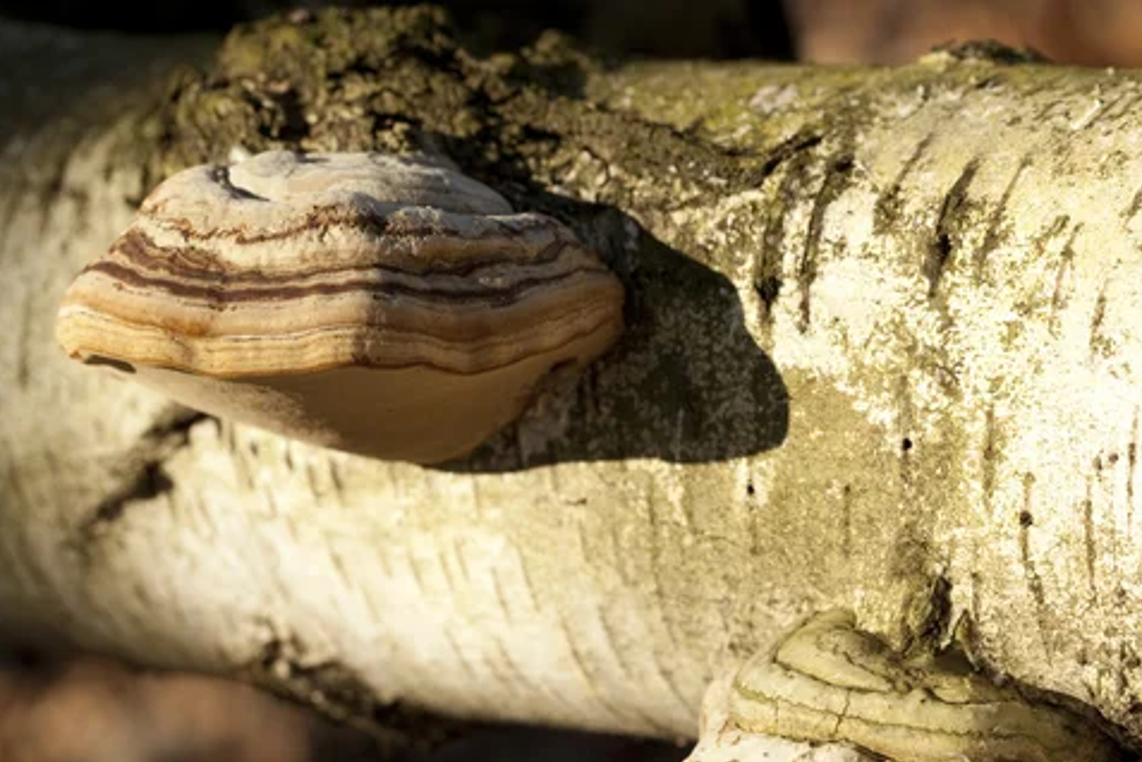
(1) What is the distance between the spot at (934, 391) and the concentric banded fungus cap at (345, 303), measured point to point? Round it. Don't use digits.
Solution: Fourteen centimetres.
(2) How far is the concentric banded fungus cap at (345, 303) from me, looking through this camera? Round it. Don't use digits.
Solution: Fifty-two centimetres.
(3) Q: distance between the spot at (286, 238) and the spot at (1064, 724)? Round it. Don't use digits.
Solution: Twenty-one centimetres.
(4) Find the depth of the spot at (934, 391). Round it. Don't use digits.
Solution: Fifty-four centimetres.
